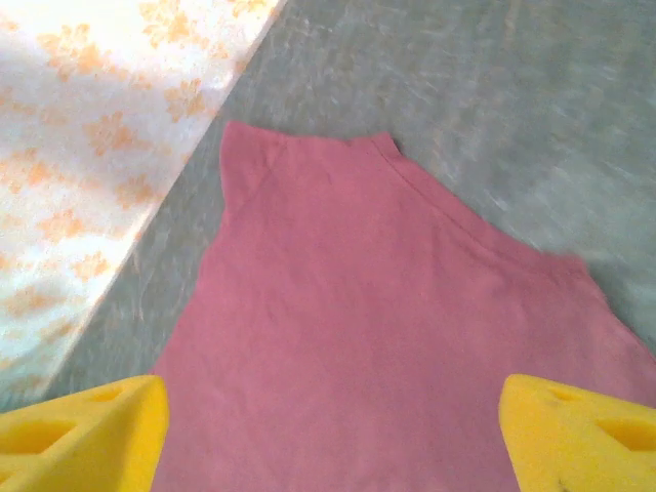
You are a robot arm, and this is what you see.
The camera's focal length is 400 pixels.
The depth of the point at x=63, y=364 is 67.7 centimetres.
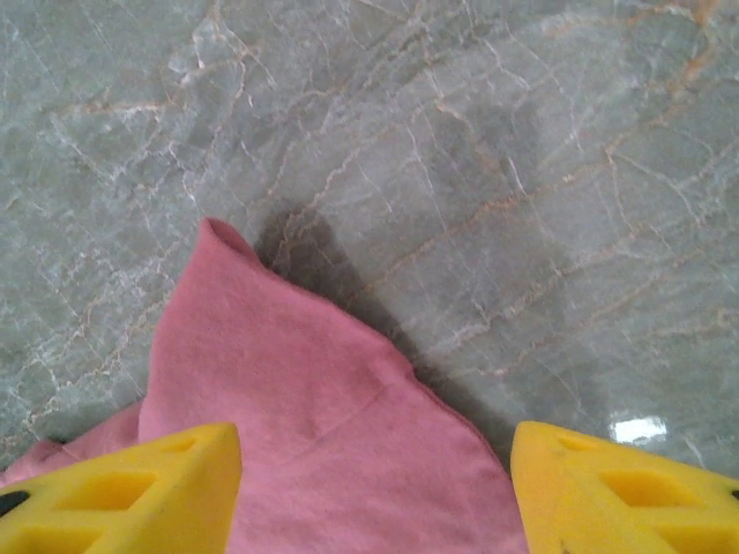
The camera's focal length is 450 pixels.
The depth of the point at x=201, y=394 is 15.7 centimetres.
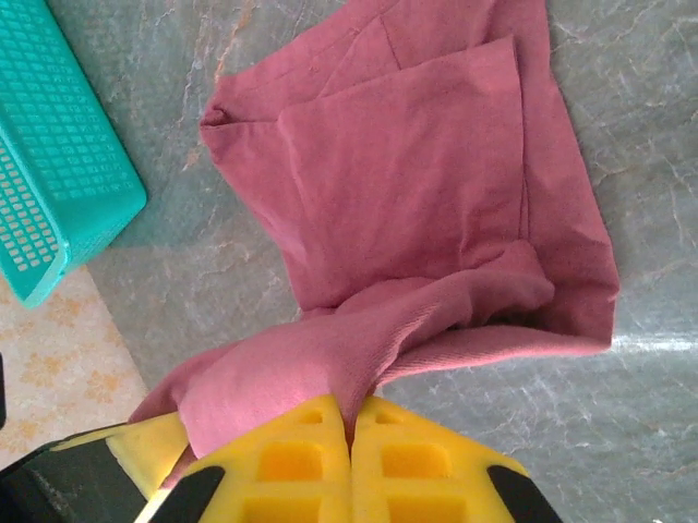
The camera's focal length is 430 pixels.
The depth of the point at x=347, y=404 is 8.5 centimetres.
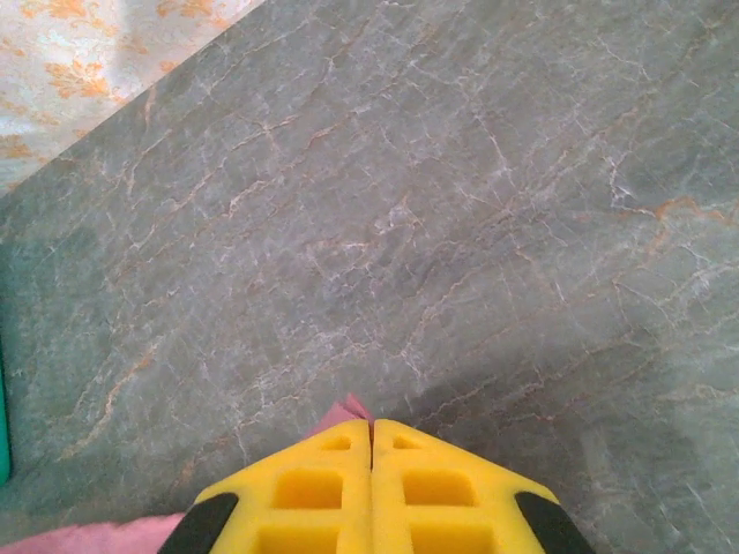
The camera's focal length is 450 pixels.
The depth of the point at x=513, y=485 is 6.7 centimetres.
